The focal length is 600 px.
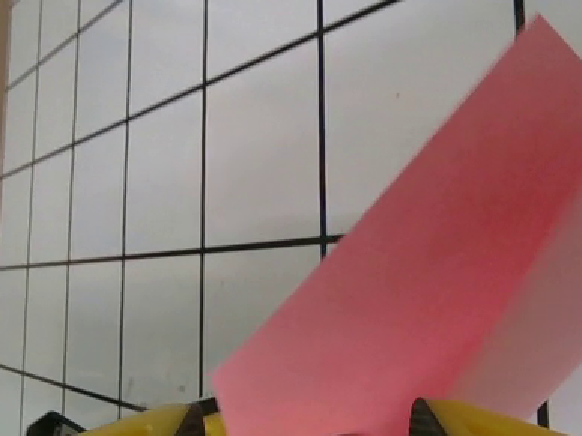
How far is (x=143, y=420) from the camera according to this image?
0.083 meters

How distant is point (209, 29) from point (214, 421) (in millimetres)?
260

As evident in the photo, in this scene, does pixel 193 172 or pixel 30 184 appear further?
pixel 30 184

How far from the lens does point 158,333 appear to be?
0.378m

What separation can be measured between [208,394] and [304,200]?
12.8 centimetres

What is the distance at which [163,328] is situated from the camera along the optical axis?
374mm

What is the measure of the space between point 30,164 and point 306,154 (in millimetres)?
403

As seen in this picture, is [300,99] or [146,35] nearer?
[300,99]

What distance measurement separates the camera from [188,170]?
36.5 centimetres

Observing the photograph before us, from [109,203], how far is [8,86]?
0.319m

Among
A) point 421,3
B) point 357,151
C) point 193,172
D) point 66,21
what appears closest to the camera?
point 421,3

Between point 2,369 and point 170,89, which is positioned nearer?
point 170,89

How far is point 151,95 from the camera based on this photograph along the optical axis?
1.344ft

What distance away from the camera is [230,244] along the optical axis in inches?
12.88

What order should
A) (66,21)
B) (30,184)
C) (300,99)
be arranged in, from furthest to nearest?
(30,184), (66,21), (300,99)

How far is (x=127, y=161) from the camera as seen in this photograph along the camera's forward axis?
430 mm

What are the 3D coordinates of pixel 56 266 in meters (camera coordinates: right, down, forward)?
(-0.204, 0.042, 0.516)

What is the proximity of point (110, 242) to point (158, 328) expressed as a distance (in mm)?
93

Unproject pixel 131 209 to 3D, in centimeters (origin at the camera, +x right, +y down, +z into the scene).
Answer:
(-11.2, -0.6, 41.8)

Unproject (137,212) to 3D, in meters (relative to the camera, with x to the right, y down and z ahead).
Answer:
(-0.106, -0.004, 0.411)

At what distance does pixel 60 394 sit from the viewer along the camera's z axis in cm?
48.9

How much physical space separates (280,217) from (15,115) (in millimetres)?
462

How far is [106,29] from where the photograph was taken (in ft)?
1.558
